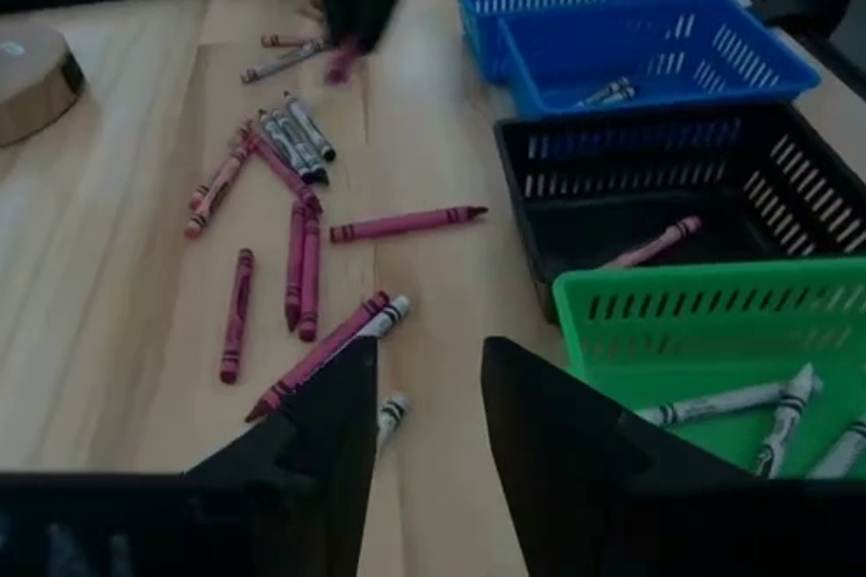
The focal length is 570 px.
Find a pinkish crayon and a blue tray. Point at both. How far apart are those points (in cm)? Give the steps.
Pinkish crayon: at (417, 221), depth ~ 32.7 cm
Blue tray: at (684, 44), depth ~ 38.7 cm
Gap in the image plane ~ 22.7 cm
Depth gap = 38.7 - 32.7 = 6.0 cm
Total distance = sqrt(gap in the image plane**2 + depth gap**2) = sqrt(22.7**2 + 6.0**2) = 23.5 cm
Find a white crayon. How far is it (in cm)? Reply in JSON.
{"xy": [863, 436], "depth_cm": 22.6}
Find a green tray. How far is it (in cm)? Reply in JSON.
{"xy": [681, 333], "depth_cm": 24.7}
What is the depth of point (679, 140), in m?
0.310
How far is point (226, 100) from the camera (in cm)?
43.5
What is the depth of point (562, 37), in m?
0.385
